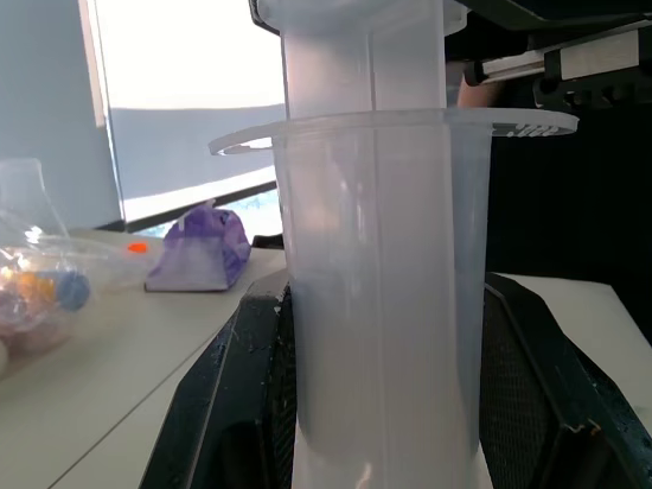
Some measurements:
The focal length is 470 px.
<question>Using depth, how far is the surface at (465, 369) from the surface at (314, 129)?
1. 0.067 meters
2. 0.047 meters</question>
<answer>2.</answer>
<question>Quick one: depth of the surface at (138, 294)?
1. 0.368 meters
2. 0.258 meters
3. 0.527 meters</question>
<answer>3.</answer>
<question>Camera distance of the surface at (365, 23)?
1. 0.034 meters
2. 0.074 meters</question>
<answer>2.</answer>
